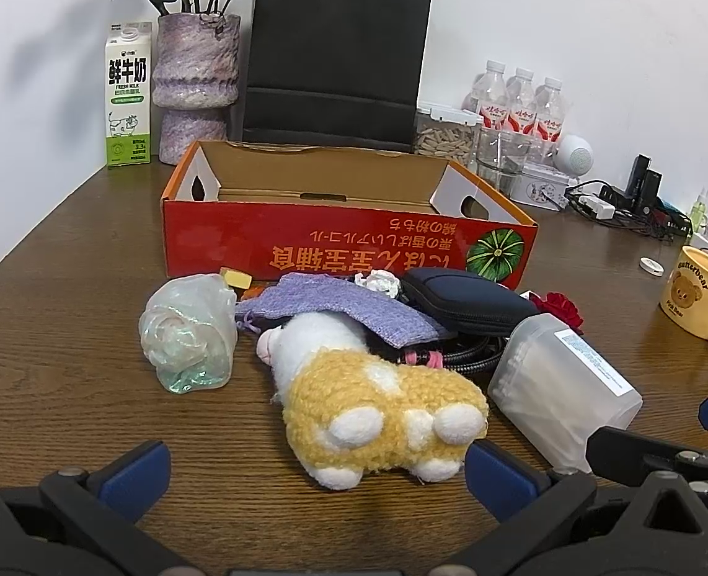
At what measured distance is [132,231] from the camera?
0.45 metres

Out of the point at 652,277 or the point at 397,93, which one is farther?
the point at 397,93

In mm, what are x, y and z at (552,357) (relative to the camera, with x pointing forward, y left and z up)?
(247, -114, -37)

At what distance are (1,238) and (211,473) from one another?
906 millimetres

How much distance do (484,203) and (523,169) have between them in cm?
27.8

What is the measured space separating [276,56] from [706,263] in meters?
0.65

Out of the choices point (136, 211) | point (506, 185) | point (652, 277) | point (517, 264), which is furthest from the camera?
point (506, 185)

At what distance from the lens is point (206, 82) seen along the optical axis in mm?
609

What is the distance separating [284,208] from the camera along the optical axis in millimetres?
358

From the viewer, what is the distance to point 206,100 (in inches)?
24.43

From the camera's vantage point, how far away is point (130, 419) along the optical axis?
23.5 centimetres

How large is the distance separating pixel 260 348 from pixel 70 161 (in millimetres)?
721

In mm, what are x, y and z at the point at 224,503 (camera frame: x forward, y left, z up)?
(200, 62, -103)

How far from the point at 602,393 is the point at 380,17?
601 mm

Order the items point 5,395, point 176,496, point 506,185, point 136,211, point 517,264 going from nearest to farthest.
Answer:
point 176,496 → point 5,395 → point 517,264 → point 136,211 → point 506,185

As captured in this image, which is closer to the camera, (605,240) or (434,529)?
(434,529)

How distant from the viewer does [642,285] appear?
538 mm

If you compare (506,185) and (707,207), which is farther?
(707,207)

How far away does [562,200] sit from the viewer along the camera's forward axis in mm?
752

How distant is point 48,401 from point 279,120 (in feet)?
1.78

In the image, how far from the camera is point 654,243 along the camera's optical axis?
0.74 metres

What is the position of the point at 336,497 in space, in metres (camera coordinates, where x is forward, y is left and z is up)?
(0.215, 0.007, -0.104)

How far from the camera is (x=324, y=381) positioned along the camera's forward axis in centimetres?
20.7
